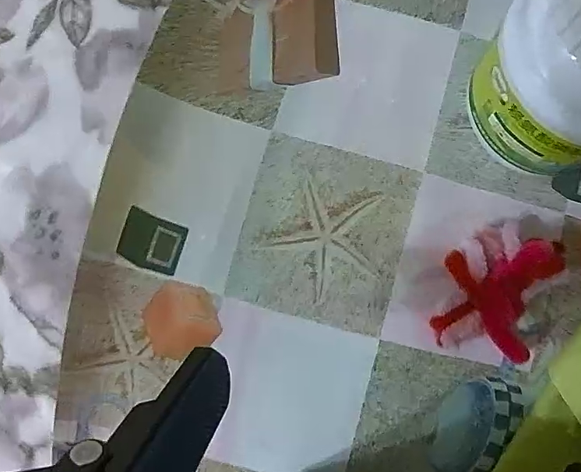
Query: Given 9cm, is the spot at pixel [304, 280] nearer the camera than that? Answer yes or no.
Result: No.
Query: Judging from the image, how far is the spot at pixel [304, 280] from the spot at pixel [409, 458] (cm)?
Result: 8.1cm.
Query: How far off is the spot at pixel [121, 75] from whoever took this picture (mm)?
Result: 198mm.
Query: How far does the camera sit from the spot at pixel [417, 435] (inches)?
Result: 6.7in.
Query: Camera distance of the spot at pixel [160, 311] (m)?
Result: 0.178m.
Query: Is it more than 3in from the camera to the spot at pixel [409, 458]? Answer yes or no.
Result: Yes.
